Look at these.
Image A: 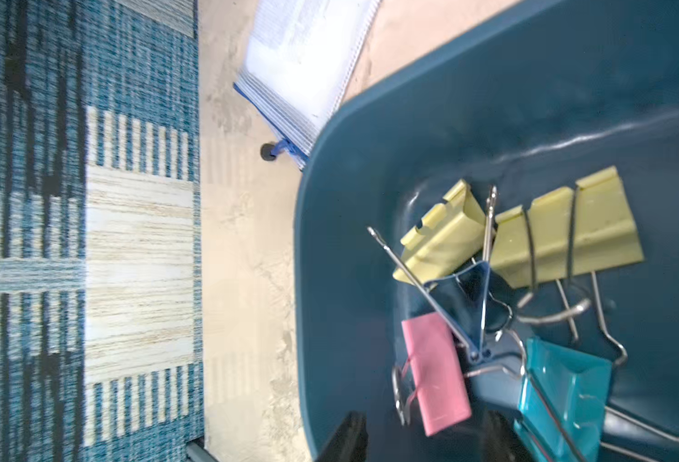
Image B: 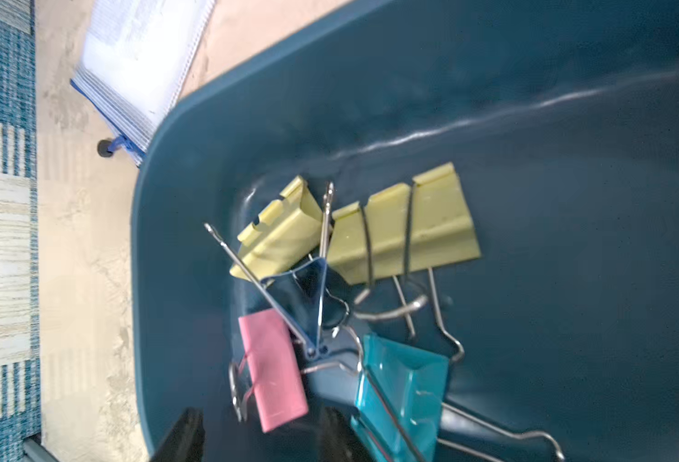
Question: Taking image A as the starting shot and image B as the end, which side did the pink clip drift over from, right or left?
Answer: right

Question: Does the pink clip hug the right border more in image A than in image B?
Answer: yes

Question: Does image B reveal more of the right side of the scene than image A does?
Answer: yes

